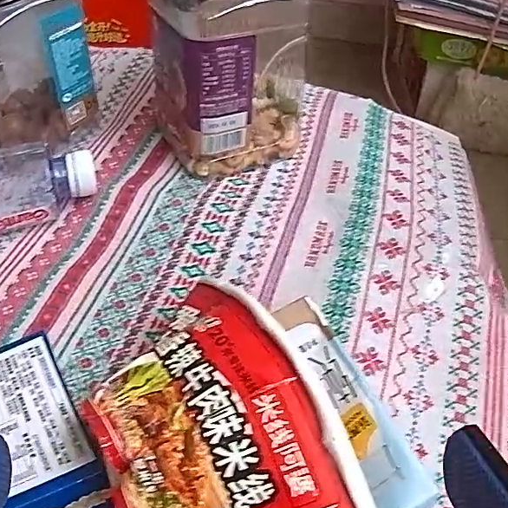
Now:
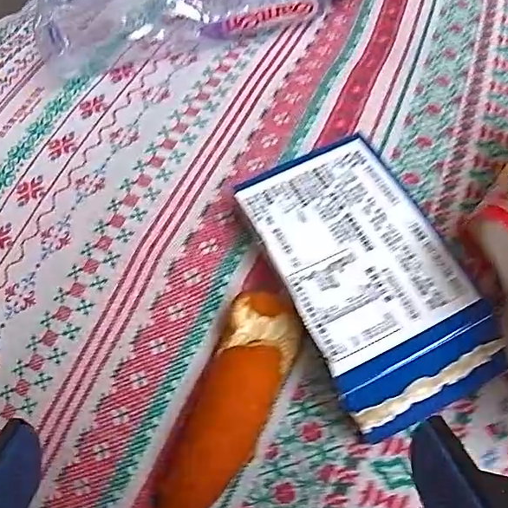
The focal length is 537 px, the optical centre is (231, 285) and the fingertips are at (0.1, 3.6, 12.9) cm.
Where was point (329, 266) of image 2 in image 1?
[1, 430]
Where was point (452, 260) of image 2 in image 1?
[81, 431]
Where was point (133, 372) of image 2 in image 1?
out of view
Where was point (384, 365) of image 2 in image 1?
[24, 499]
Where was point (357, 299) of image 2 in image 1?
[14, 454]
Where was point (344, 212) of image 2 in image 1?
[18, 392]
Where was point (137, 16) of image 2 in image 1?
out of view
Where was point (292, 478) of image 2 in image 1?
out of view
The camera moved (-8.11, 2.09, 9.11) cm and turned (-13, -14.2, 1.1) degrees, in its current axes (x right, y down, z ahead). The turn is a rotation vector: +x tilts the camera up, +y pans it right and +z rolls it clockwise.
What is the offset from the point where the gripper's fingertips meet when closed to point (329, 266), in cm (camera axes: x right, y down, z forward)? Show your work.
Same point in image 1: (1, 430)
Lens distortion: too large to triangulate
Depth ≈ 17.7 cm
Right of the camera = (x - centre x) · depth / focal length = (329 - 231) · 17.7 / 537 = 3.2 cm
Down from the camera = (y - centre y) · depth / focal length = (266 - 285) · 17.7 / 537 = -0.6 cm
From the fingertips = (right, down, depth) - fingertips = (3.2, -0.6, 17.7) - (0.1, 3.6, 12.9) = (3.1, -4.2, 4.8) cm
Between the fingers? no
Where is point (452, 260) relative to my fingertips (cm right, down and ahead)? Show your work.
Same point in image 1: (81, 431)
Lens distortion: too large to triangulate
Depth ≈ 16.7 cm
Right of the camera ≈ 7.3 cm
Down from the camera ≈ -0.8 cm
From the fingertips = (right, down, depth) - fingertips = (7.3, -0.8, 16.7) - (0.1, 3.6, 12.9) = (7.2, -4.4, 3.8) cm
Between the fingers? no
